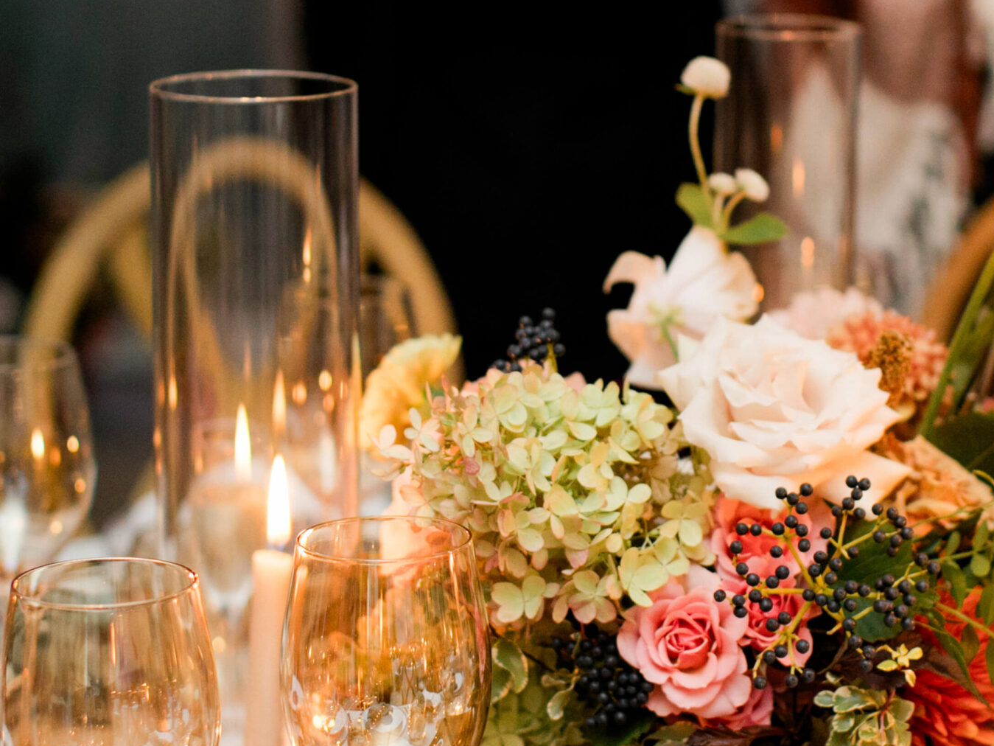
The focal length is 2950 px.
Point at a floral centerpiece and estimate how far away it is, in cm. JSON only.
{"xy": [761, 541], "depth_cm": 115.2}
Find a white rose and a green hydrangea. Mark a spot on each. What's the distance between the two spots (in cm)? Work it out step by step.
White rose: at (782, 414), depth: about 114.5 cm
Green hydrangea: at (561, 494), depth: about 113.8 cm
Gap in the image plane: about 9.1 cm
Depth gap = 114.5 - 113.8 = 0.7 cm
Distance = sqrt(gap in the image plane^2 + depth gap^2) = sqrt(9.1^2 + 0.7^2) = 9.1 cm
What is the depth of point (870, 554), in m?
1.15
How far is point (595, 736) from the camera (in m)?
1.17
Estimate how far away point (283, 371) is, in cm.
130.4
